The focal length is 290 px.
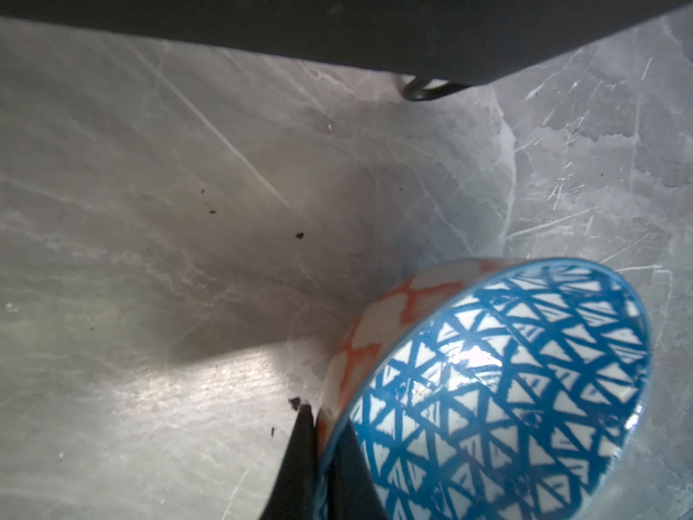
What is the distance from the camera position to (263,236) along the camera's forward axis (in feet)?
0.35

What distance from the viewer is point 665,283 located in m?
0.23

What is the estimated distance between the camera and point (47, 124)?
75 millimetres

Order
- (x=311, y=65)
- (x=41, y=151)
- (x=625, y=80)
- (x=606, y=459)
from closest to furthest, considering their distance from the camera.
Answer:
(x=41, y=151) < (x=311, y=65) < (x=606, y=459) < (x=625, y=80)

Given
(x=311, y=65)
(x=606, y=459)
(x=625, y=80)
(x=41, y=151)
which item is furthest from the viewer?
(x=625, y=80)

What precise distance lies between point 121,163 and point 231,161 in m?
0.03

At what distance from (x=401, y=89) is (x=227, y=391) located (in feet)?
0.43

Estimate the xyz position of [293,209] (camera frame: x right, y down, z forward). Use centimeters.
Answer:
(-2.1, -1.8, 10.9)

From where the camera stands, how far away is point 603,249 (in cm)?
19.4

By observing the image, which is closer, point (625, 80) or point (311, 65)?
point (311, 65)

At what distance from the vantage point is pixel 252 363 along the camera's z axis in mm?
115

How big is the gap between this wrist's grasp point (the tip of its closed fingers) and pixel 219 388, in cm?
4.5

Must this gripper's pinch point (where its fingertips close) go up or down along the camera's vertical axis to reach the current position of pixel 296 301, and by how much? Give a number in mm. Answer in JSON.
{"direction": "up", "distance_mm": 34}

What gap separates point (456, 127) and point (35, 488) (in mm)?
204

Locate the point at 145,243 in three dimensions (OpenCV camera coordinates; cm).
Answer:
(-6.7, -0.5, 9.1)

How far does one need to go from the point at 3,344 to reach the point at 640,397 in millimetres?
218

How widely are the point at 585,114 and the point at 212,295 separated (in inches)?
7.94

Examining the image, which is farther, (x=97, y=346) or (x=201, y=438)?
(x=201, y=438)

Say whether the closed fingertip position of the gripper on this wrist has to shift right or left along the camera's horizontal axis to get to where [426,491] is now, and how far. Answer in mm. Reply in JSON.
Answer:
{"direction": "right", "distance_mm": 42}

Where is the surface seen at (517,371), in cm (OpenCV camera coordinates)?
(7.5, 4.6, 13.7)

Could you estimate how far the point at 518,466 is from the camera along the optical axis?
13.1cm

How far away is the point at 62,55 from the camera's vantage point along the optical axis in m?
0.07

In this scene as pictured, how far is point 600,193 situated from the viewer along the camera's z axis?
18.2 cm

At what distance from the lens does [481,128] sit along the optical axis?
0.14 m

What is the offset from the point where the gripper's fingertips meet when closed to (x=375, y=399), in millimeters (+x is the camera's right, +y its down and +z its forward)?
(21, 7, 35)

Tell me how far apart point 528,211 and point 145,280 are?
0.18 metres
